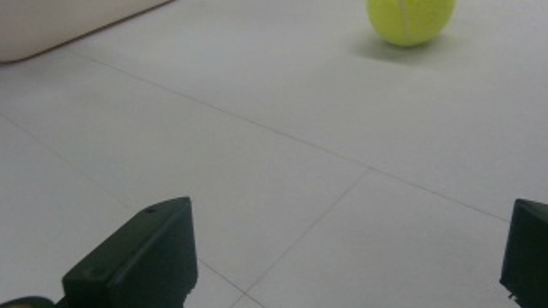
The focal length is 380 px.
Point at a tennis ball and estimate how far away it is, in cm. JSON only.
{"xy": [410, 14], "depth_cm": 26.4}
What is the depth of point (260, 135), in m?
0.231
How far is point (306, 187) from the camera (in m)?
0.193
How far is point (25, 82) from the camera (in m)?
0.323
